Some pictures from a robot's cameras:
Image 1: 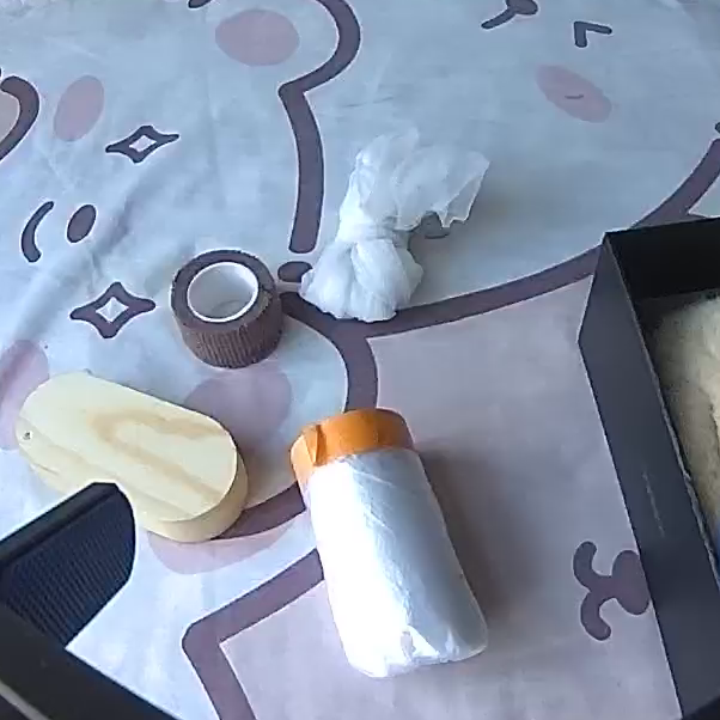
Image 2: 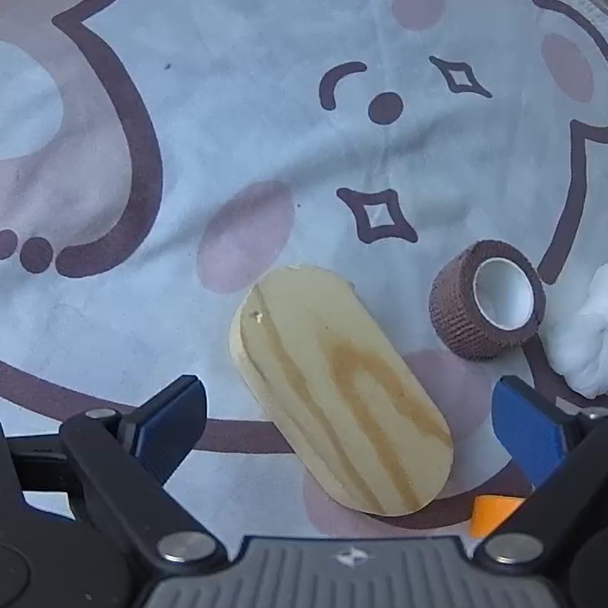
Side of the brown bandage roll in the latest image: right.
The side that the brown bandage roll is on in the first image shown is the left.
